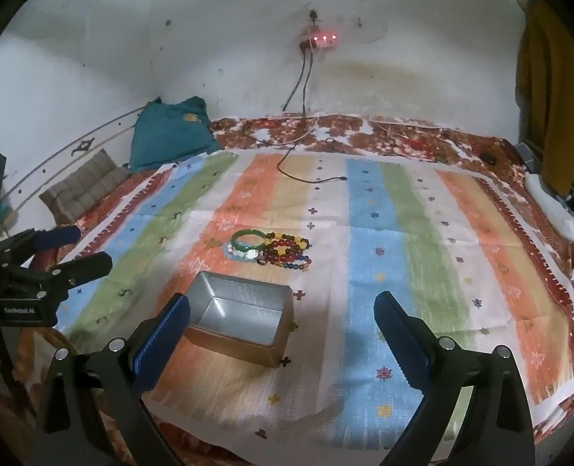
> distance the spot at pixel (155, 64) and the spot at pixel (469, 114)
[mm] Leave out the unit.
1752
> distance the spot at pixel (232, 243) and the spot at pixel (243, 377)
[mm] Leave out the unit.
264
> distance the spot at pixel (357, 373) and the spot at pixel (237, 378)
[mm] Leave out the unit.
153
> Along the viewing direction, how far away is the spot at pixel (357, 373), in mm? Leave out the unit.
247
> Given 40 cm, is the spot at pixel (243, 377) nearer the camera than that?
Yes.
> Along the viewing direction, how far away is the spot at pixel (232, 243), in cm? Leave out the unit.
45.2
